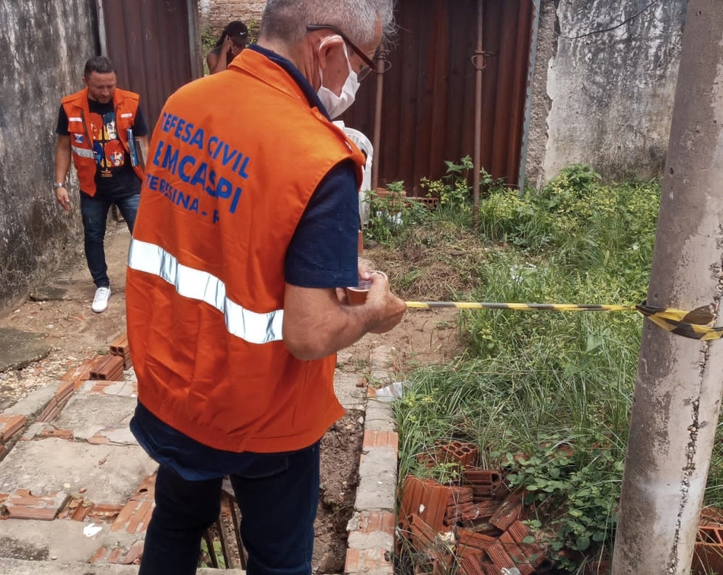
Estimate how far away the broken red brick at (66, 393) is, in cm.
376.8
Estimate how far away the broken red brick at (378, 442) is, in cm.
317.6
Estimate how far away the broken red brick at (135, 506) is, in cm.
281.8
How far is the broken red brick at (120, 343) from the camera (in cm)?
420.7
